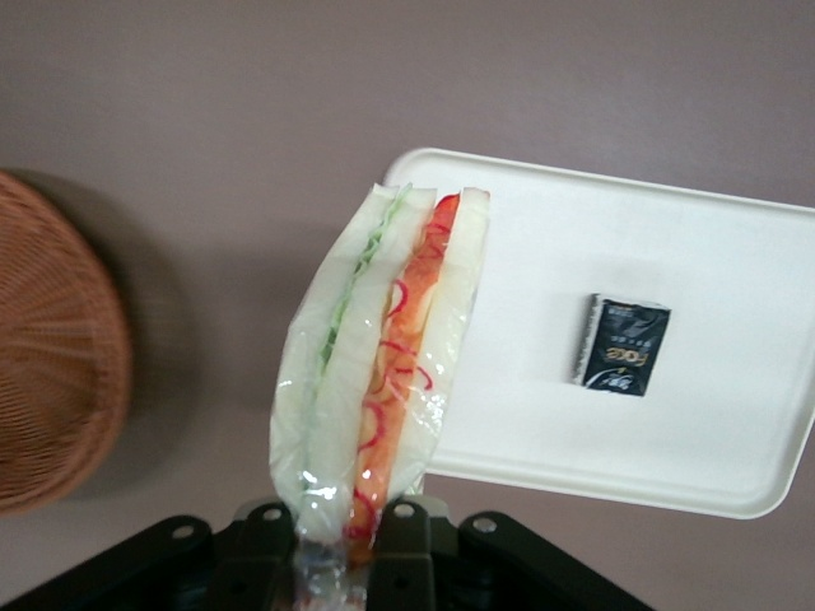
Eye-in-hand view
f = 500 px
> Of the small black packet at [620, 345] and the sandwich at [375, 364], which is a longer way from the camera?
It's the small black packet.
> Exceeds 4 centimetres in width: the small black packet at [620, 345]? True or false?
True
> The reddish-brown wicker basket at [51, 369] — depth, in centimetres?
Depth: 42 centimetres.
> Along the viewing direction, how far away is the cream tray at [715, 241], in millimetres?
Roughly 390 millimetres from the viewpoint.
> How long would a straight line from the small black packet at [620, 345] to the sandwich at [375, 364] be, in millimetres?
roughly 315 millimetres
